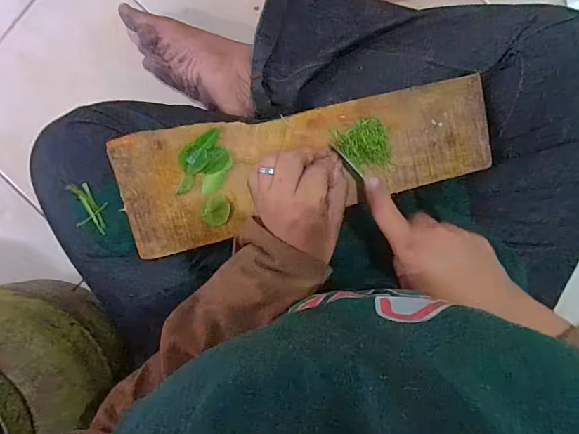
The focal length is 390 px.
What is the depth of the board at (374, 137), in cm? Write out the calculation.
Edges: (122, 202), (484, 110)
True size ~ 33.6 cm
Size in pixels = sqrt((484 - 122)**2 + (202 - 110)**2) = 374 px
Depth = focal length * true size / size in pixels = 390 * 33.6 / 374 = 35.0 cm
